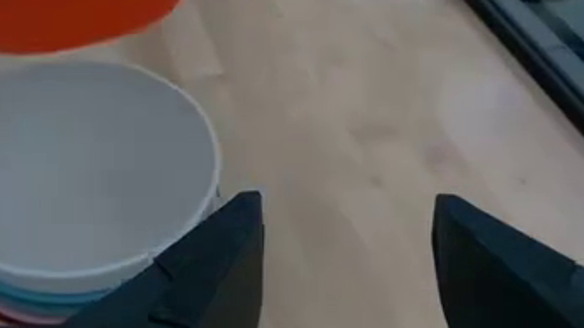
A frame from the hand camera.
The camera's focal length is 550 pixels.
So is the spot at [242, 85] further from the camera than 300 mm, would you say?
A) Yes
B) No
A

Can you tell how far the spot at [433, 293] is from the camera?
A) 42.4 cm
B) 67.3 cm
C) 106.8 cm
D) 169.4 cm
A

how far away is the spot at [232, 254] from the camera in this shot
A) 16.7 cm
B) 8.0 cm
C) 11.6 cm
B

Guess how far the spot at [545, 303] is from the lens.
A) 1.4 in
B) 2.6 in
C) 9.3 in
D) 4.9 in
B

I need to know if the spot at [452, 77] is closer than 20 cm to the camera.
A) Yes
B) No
B

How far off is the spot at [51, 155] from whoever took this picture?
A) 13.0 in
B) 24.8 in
A

